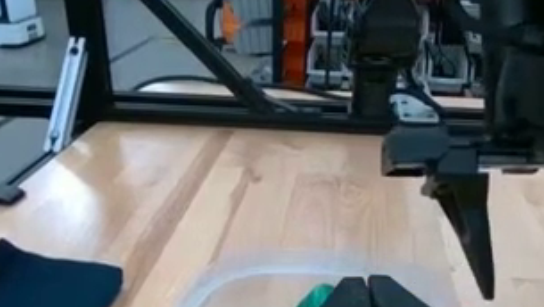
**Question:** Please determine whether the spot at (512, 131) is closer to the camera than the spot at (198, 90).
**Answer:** Yes

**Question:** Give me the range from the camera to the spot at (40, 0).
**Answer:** ~401.1 centimetres

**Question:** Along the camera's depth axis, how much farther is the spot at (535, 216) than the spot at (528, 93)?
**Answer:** ~21.5 centimetres

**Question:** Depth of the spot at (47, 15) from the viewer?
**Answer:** ~406.6 centimetres

